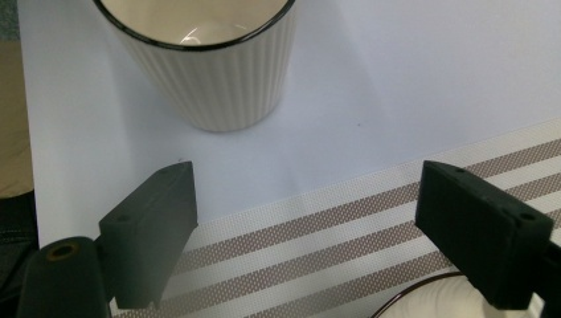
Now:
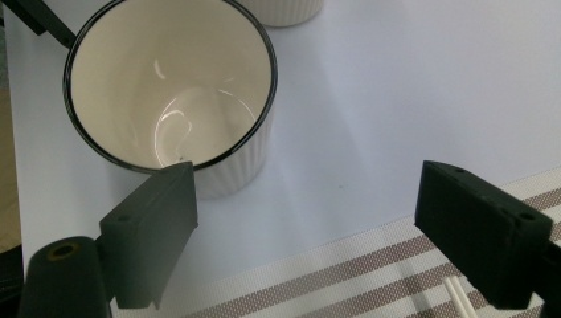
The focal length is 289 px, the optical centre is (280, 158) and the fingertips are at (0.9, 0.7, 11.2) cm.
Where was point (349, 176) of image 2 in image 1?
[363, 117]
